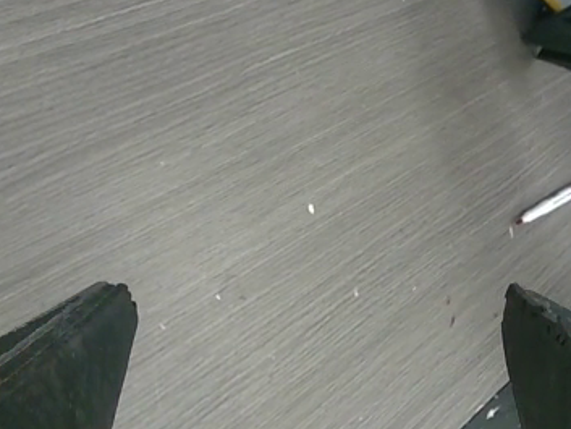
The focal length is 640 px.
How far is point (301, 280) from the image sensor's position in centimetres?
38.1

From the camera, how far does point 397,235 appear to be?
1.388 feet

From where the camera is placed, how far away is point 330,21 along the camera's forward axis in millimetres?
410

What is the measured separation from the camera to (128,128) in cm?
33.6

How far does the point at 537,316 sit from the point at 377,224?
0.970ft

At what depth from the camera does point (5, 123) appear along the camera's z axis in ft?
1.002

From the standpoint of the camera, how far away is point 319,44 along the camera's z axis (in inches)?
15.90

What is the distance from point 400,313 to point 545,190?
0.188 meters

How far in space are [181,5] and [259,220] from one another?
12.7cm

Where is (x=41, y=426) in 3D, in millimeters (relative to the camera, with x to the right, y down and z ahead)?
(-38, 33, 102)

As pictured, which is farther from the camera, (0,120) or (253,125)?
(253,125)

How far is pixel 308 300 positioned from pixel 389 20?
20.2 cm

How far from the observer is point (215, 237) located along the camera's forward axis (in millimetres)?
355

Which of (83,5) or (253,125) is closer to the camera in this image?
(83,5)

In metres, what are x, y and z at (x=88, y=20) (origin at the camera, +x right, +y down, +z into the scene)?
(-0.100, -0.099, 0.330)

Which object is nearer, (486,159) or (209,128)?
(209,128)

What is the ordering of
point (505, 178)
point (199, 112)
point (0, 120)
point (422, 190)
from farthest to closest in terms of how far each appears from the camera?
point (505, 178) → point (422, 190) → point (199, 112) → point (0, 120)

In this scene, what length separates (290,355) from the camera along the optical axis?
373 millimetres

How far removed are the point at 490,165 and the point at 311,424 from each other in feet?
0.782

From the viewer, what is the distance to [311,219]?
0.389m

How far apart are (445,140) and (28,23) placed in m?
0.281

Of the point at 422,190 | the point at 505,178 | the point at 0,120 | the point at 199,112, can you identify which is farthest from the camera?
the point at 505,178

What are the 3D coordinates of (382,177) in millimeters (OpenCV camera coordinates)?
(65, -25, 421)
